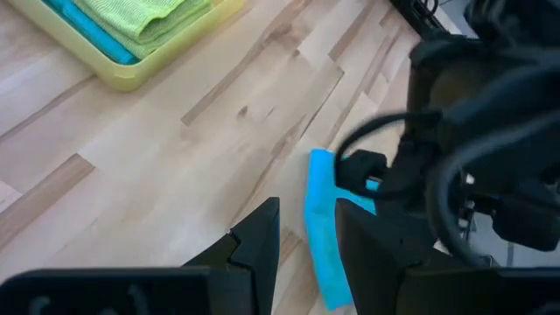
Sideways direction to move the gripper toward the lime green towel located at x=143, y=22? left
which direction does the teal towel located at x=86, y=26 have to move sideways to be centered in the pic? right
